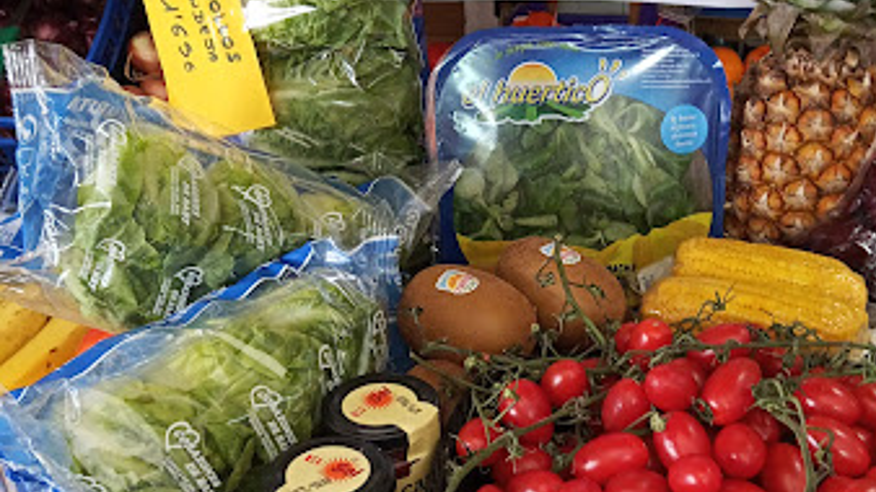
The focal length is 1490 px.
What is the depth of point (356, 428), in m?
0.822
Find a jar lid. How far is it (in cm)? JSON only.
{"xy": [333, 480], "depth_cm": 77.4}
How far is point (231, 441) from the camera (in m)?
0.836
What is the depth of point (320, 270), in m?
0.919
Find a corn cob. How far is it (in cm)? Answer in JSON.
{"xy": [755, 304], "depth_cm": 98.4}
